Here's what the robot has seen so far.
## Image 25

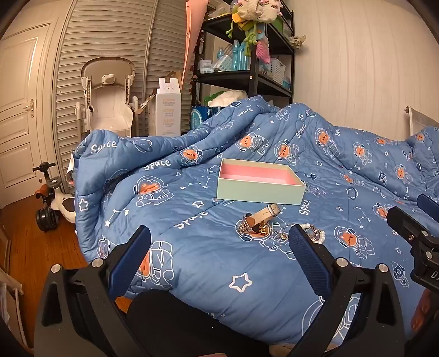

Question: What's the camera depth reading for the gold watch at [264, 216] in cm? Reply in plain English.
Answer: It's 26.1 cm away.

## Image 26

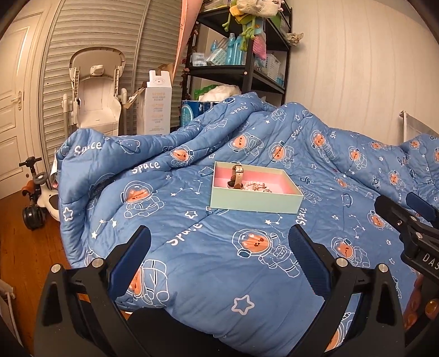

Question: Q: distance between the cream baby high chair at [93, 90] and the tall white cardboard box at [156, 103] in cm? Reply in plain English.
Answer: ~86.9 cm

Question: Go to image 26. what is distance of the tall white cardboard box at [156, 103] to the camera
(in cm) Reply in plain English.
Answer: The tall white cardboard box at [156, 103] sits about 62.5 cm away.

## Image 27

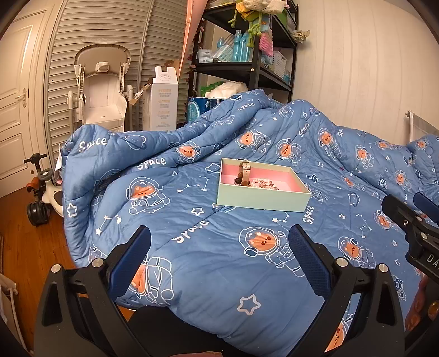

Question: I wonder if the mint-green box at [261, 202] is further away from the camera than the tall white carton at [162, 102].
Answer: No

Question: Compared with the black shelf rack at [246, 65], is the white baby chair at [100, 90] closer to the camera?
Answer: No

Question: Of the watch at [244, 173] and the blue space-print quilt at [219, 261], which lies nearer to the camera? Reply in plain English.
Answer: The blue space-print quilt is nearer the lens.

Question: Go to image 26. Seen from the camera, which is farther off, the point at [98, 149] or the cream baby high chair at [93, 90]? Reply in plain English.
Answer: The more distant is the cream baby high chair at [93, 90].

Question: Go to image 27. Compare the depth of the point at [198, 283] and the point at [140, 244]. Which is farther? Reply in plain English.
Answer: The point at [198, 283] is the more distant one.

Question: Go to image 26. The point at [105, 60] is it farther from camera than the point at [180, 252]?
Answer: Yes

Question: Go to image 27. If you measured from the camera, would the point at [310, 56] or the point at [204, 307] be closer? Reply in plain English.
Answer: the point at [204, 307]

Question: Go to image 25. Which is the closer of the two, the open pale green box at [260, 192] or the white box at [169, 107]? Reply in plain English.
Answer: That would be the open pale green box.

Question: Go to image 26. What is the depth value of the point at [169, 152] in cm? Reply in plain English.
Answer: I'd say 47.5 cm.

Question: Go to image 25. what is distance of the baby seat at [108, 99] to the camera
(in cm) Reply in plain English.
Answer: It's 109.2 cm away.

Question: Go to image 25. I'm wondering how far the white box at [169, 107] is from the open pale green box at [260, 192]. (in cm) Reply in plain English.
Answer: I get 56.3 cm.

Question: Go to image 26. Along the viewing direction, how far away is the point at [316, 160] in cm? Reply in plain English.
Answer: It's 59.5 cm away.

